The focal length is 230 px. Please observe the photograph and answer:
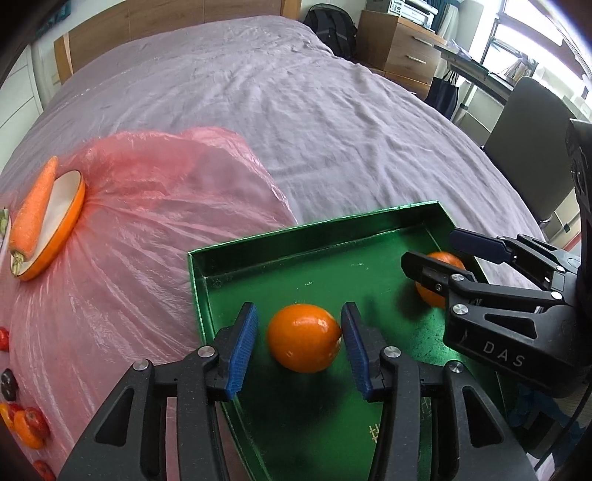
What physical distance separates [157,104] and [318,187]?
364 mm

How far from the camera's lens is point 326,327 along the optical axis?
106 millimetres

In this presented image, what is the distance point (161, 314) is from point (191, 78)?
1.720 ft

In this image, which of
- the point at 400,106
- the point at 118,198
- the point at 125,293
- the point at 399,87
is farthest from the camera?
the point at 399,87

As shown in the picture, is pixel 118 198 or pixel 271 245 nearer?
pixel 271 245

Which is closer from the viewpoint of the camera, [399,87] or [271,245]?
[271,245]

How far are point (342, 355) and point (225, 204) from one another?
148mm

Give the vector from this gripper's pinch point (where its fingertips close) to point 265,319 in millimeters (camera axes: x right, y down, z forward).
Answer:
(-20, 12, 15)

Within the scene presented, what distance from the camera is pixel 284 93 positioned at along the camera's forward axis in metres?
0.34

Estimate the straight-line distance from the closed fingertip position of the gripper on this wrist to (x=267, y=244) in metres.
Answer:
0.05

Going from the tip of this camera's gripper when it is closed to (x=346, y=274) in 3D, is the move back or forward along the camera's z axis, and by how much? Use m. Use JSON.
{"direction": "forward", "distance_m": 0.039}

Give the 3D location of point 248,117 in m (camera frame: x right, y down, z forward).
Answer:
(-0.067, -0.187, 0.276)

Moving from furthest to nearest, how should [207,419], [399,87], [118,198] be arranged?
[399,87]
[118,198]
[207,419]

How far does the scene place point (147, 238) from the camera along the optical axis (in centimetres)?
15.7

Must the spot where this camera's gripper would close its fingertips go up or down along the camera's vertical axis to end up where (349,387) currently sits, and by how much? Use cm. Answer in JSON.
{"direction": "down", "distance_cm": 5.5}

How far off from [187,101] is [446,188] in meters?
0.43

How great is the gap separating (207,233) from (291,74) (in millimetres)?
466

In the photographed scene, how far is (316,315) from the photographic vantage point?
109mm

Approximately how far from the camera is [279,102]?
30.9 cm

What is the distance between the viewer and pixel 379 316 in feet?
0.51

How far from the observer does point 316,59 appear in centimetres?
54.6

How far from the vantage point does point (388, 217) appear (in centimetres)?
17.6

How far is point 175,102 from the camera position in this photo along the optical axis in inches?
11.82

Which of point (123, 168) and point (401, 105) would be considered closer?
point (123, 168)

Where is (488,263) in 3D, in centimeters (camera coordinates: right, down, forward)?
(21.2, 1.6, 18.3)

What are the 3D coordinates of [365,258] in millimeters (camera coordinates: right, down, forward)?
(55, 7, 178)
